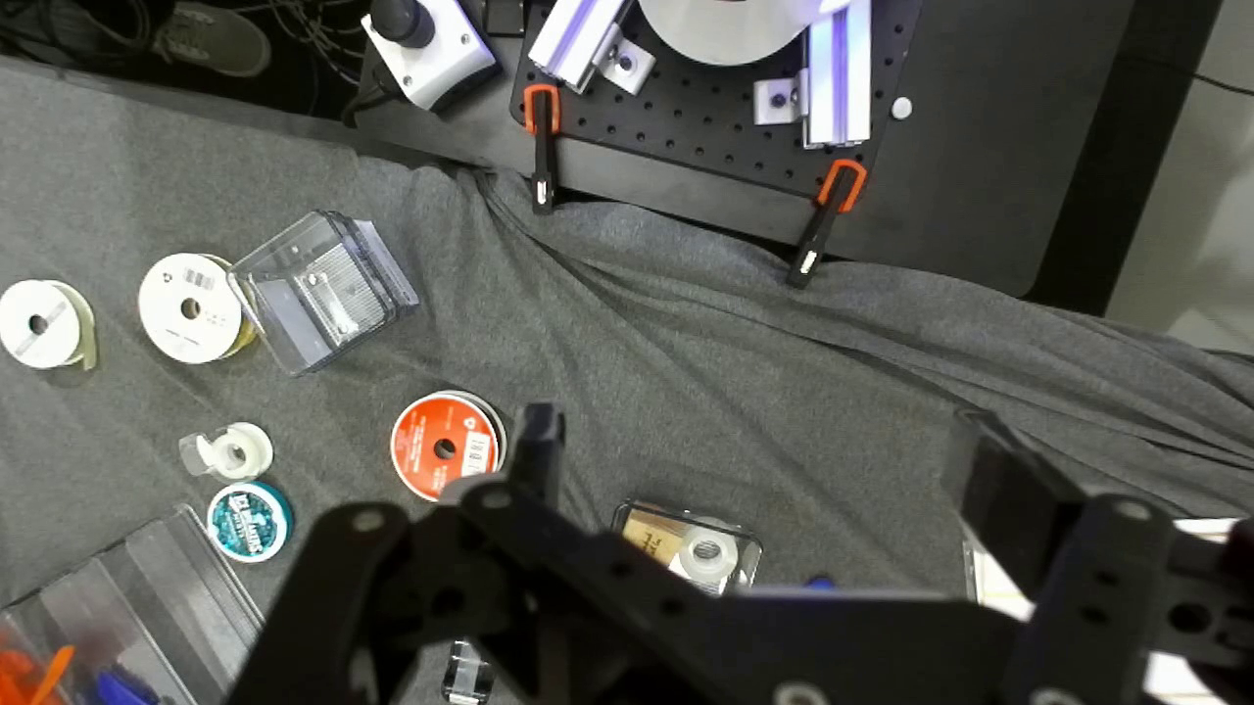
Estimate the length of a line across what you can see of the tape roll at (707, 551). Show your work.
Actual size: about 5.3 cm
Opposite edges: (681, 547), (735, 565)
Size in the image = sqrt((735 - 681)^2 + (565 - 547)^2) = 57 px
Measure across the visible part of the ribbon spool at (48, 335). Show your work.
Actual size: about 8.4 cm
Opposite edges: (48, 280), (48, 368)
Size in the image = 368 - 280 = 88 px
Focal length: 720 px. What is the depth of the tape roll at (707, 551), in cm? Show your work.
Depth = focal length * actual size / size in the image = 720 * 5.3 / 57 = 66.9 cm
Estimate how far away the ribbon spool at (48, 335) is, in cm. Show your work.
Depth = focal length * actual size / size in the image = 720 * 8.4 / 88 = 68.7 cm
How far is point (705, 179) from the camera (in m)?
0.615
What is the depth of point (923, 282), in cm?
60.5
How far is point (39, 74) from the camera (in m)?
0.658
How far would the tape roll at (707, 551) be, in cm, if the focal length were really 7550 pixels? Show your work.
Depth = focal length * actual size / size in the image = 7550 * 5.3 / 57 = 702.0 cm
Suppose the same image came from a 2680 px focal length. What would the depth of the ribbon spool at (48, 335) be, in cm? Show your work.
Depth = focal length * actual size / size in the image = 2680 * 8.4 / 88 = 255.8 cm
